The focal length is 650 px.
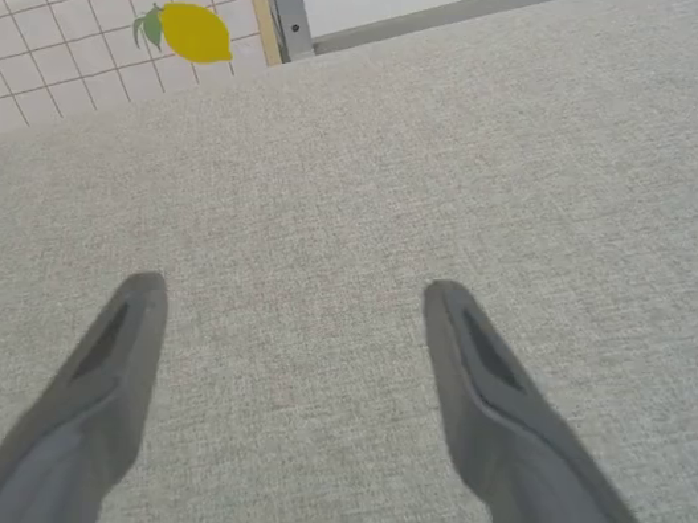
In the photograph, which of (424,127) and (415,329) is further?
(424,127)

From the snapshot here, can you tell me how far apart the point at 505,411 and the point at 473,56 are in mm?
288

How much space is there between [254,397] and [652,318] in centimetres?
11.6

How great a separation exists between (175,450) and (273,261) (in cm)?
7.7

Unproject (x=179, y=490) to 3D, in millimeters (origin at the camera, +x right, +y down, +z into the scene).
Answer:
(-44, 60, 169)

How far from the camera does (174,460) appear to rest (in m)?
0.176

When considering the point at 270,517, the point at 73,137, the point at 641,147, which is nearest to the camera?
the point at 270,517

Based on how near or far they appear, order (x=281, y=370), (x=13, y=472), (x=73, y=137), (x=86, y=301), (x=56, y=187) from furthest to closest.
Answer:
(x=73, y=137) > (x=56, y=187) > (x=86, y=301) > (x=281, y=370) > (x=13, y=472)

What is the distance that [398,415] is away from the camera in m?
0.178

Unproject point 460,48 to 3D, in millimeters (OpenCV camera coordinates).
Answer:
(59, -113, 349)

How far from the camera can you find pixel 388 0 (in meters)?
1.036

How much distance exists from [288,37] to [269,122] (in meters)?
0.762

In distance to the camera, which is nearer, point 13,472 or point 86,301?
point 13,472

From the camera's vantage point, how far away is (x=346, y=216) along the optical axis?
0.243 m

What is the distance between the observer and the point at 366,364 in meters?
0.192

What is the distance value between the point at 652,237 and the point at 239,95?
8.55 inches

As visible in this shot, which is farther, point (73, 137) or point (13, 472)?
point (73, 137)

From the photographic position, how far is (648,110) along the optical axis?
0.276 meters

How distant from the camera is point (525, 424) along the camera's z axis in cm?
8.0

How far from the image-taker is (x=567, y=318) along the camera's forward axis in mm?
199

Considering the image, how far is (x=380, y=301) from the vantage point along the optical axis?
210 millimetres

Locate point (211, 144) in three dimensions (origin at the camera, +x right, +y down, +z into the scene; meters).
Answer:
(-0.065, -0.055, 0.302)

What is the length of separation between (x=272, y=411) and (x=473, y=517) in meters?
0.059
